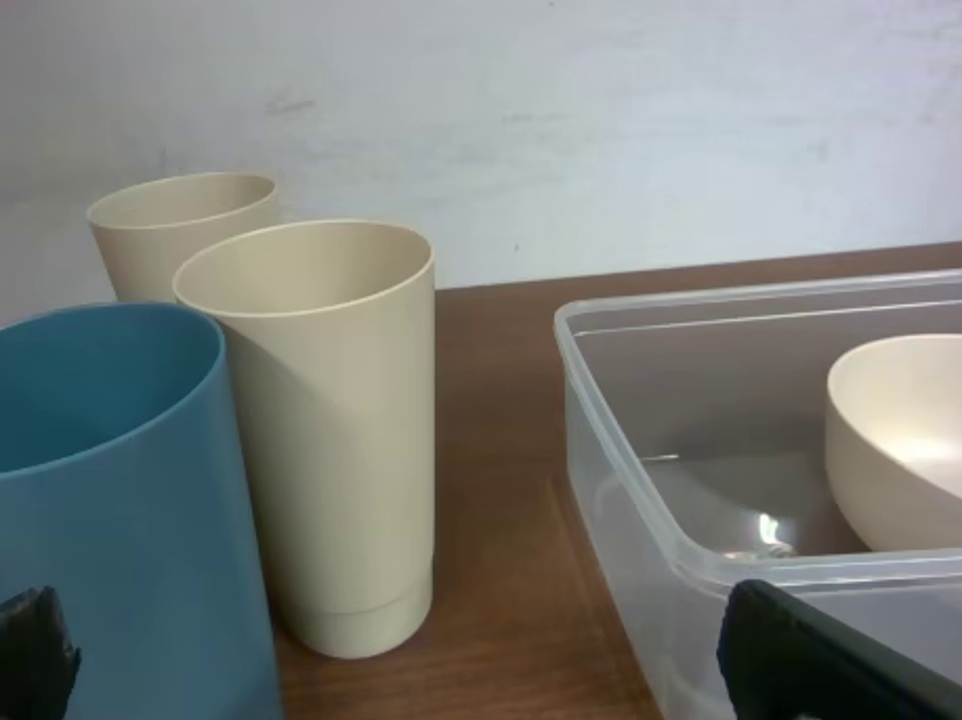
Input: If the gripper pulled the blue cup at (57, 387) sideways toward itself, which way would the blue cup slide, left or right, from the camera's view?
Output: right
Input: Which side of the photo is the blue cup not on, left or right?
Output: right
